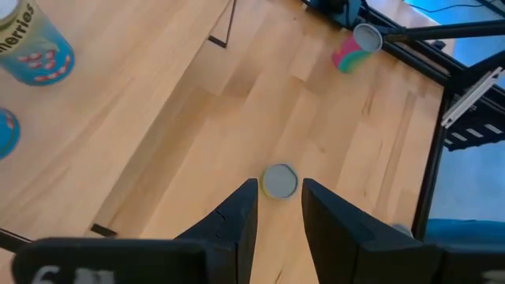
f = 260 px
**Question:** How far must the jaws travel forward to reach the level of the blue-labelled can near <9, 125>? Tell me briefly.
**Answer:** Approx. 15.4 cm.

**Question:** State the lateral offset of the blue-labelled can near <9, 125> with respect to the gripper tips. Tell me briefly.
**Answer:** 26.3 cm left, more or less.

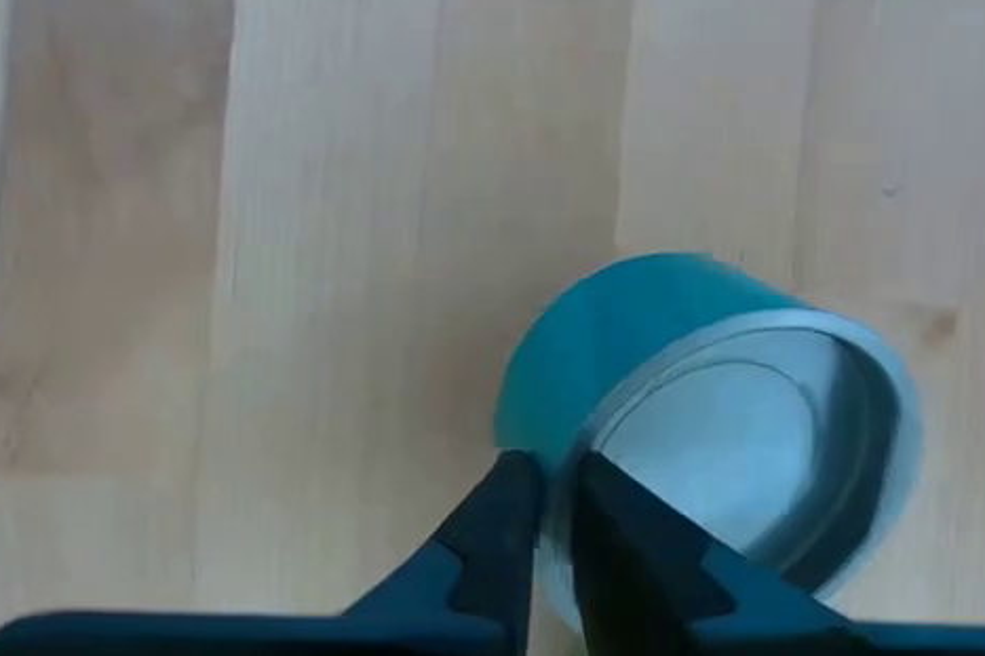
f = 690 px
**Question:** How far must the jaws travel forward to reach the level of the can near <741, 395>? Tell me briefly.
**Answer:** Approx. 1.7 cm.

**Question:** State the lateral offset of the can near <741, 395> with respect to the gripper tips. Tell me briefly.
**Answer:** 3.6 cm right, more or less.

